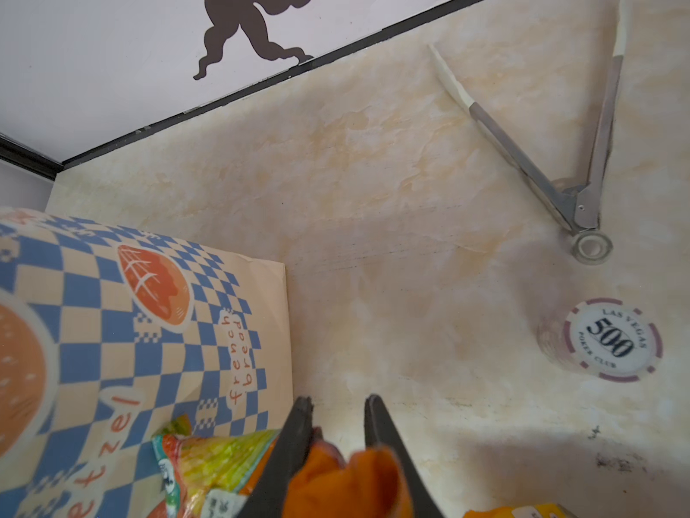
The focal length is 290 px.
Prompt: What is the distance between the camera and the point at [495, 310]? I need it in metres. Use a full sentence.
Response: From where the picture was taken, the point at [495, 310] is about 0.240 metres away.

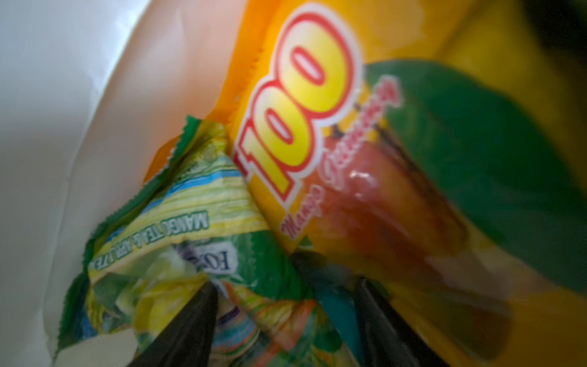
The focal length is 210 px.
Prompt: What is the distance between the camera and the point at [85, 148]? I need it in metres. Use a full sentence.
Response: From where the picture was taken, the point at [85, 148] is about 0.073 metres away.

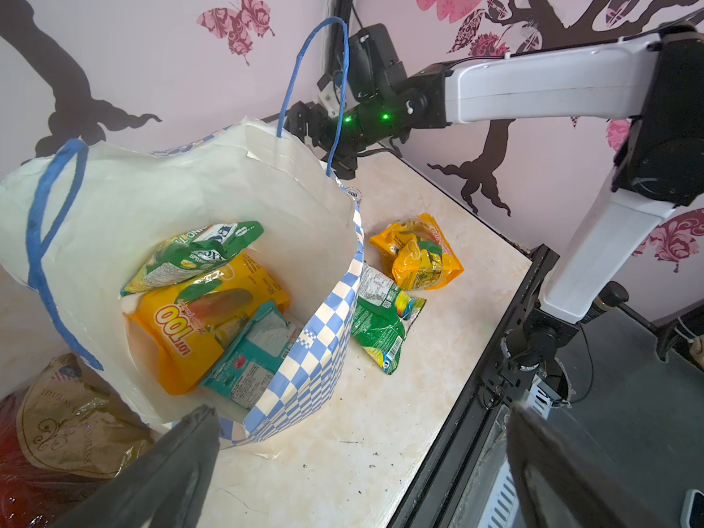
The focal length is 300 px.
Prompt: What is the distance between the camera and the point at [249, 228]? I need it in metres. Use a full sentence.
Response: From where the picture was taken, the point at [249, 228] is about 0.426 metres away.

